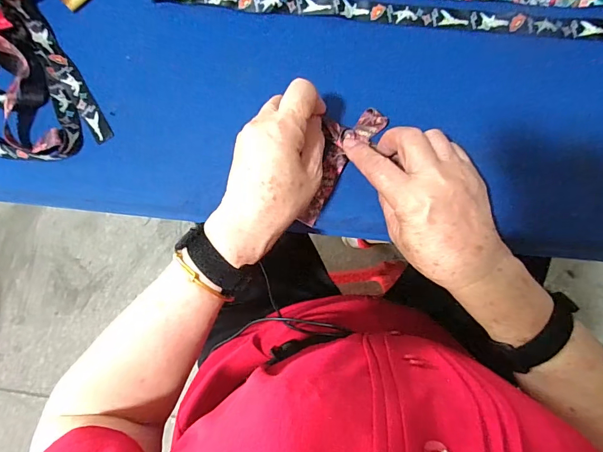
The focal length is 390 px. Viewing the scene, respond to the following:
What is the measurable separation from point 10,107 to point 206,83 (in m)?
0.192

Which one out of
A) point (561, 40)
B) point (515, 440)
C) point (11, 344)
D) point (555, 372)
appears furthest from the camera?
point (11, 344)

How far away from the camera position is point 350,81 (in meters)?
0.392

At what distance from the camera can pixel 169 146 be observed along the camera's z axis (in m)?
0.406

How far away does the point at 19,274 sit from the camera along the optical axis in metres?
1.177

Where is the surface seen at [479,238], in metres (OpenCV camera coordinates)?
(0.145, 0.012, 0.312)

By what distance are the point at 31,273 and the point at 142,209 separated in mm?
1028

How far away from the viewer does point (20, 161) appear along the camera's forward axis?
402mm

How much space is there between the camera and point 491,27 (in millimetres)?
383

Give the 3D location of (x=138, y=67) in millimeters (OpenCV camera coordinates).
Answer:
(-163, -156, 409)

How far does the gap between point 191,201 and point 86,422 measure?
21.3cm

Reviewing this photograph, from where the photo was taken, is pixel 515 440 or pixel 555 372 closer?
pixel 515 440

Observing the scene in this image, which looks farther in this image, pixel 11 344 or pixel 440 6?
pixel 11 344

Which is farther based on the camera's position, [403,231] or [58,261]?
[58,261]

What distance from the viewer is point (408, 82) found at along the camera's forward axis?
39.0 cm

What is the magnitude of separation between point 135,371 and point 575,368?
35.3 cm

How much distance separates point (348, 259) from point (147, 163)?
0.770 metres

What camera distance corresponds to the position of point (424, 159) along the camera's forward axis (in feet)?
1.038

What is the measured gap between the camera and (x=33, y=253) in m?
1.175

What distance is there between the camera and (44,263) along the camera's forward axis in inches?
46.33

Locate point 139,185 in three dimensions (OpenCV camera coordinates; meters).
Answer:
(-0.164, -0.040, 0.403)

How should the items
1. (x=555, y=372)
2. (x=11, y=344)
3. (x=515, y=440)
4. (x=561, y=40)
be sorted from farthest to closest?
1. (x=11, y=344)
2. (x=561, y=40)
3. (x=555, y=372)
4. (x=515, y=440)

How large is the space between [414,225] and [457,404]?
142 millimetres
